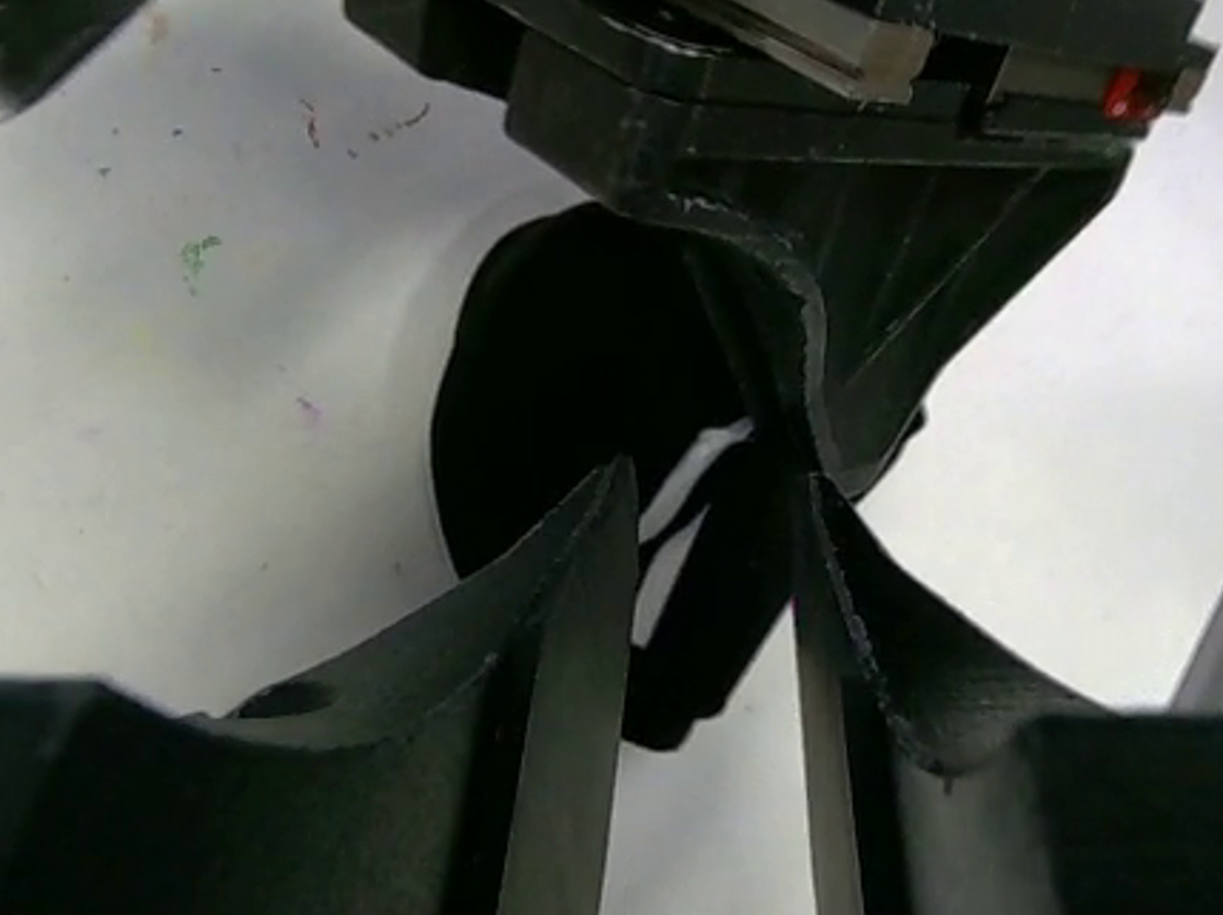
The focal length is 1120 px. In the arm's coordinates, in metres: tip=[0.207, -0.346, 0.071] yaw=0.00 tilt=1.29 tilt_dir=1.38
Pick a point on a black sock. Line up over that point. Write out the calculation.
Black sock: at (563, 397)
Going straight down, the gripper lands at: (536, 557)
Offset right in the picture ≈ -0.001 m
Offset up in the picture ≈ 0.027 m
Picture right, in the arm's axes = (cos(yaw), sin(yaw)) = (cos(0.00), sin(0.00)) = (1.000, 0.000)
Picture up, in the arm's axes = (-sin(yaw), cos(yaw)) = (0.000, 1.000)
Move = offset right × picture right + offset up × picture up = -0.001 × (1.000, 0.000) + 0.027 × (0.000, 1.000) = (-0.001, 0.027) m
Target = tip + move = (0.207, -0.346) + (-0.001, 0.027) = (0.206, -0.319) m
Length of the move = √((-0.001)² + 0.027²) = 0.027 m
Lined up to begin with (within 0.02 m)? 0.027 ≥ 0.02, so no
